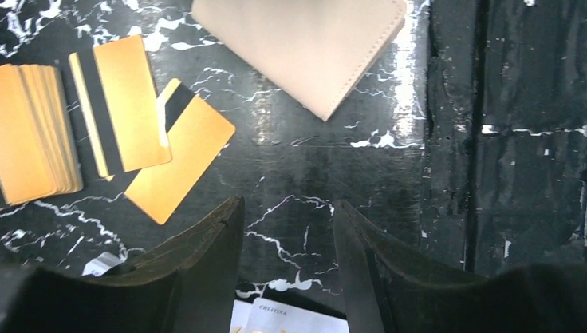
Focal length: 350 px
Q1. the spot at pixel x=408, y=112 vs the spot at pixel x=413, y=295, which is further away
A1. spot at pixel x=408, y=112

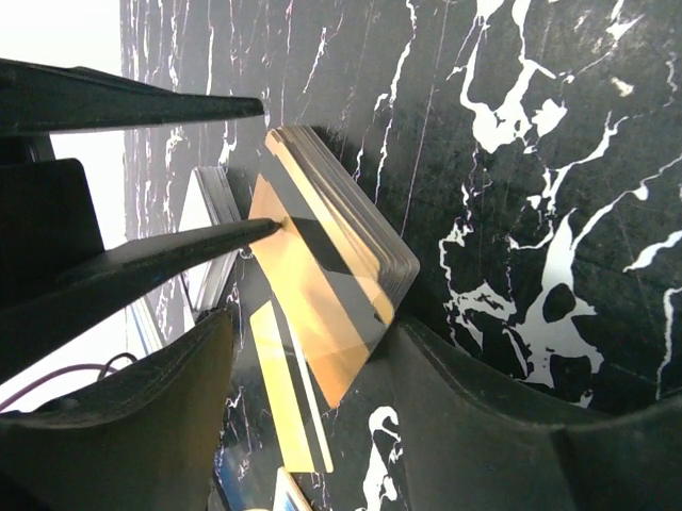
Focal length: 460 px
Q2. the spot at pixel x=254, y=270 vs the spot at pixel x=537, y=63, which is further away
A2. spot at pixel x=254, y=270

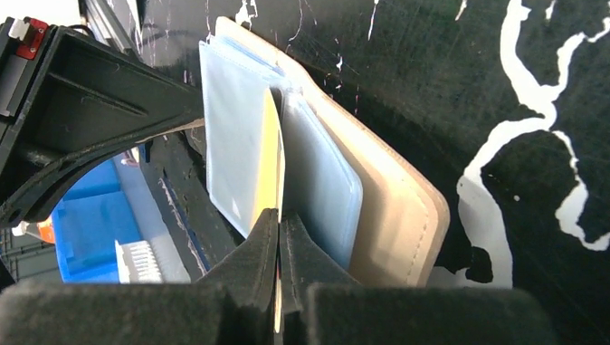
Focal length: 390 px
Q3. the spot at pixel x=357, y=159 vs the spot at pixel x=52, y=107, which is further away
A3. spot at pixel x=52, y=107

